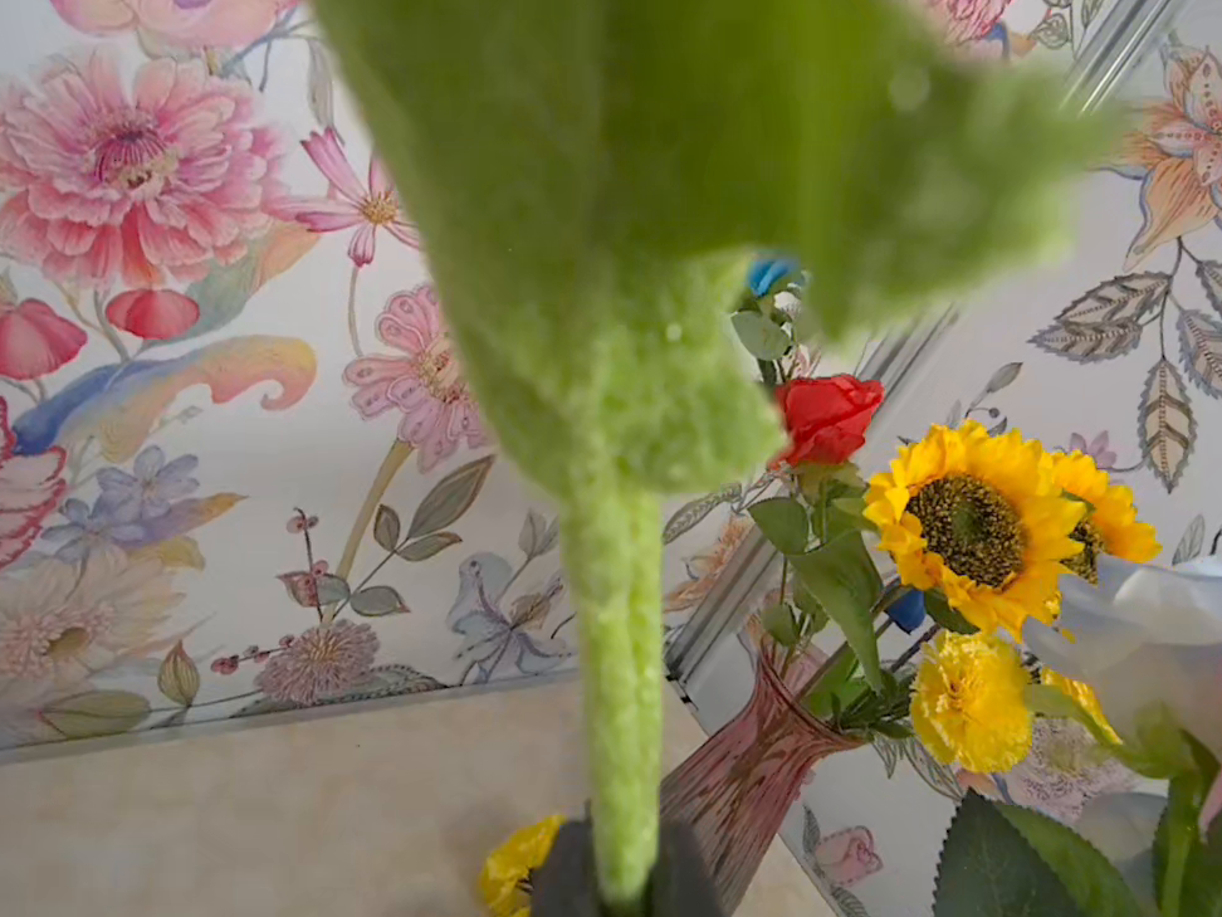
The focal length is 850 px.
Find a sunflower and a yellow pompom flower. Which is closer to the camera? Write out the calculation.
Sunflower: at (971, 515), depth: about 37.2 cm
Yellow pompom flower: at (971, 713), depth: about 44.6 cm
Compare the depths: 37.2 < 44.6
Closer to the camera: sunflower
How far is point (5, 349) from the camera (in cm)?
38.1
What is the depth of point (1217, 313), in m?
0.721
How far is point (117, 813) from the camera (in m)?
0.489
